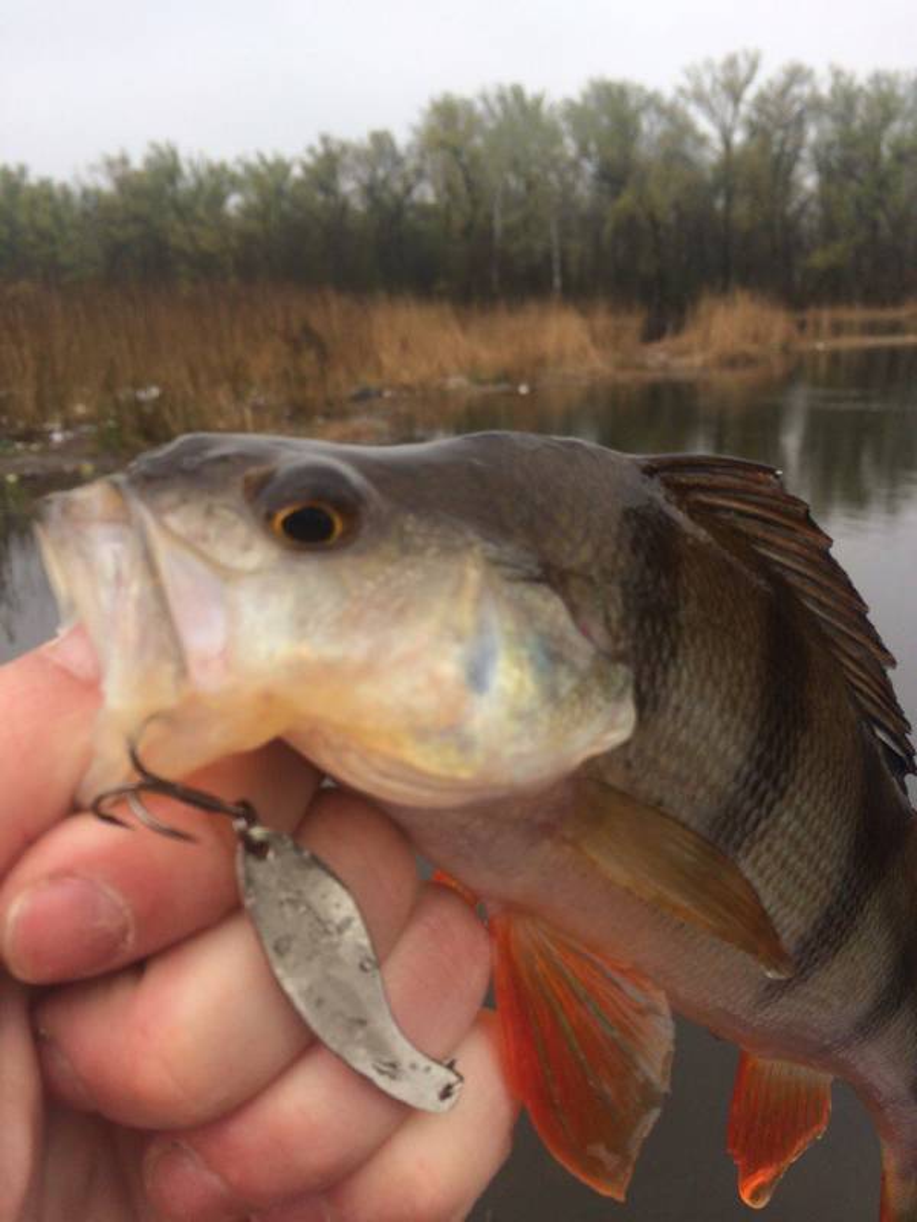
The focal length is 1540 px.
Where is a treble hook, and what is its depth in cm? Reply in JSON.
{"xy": [173, 792], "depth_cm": 19.9}
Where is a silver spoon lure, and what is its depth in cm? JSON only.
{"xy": [309, 943], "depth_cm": 20.8}
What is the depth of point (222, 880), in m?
0.21
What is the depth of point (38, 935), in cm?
20.1
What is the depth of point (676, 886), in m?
0.23
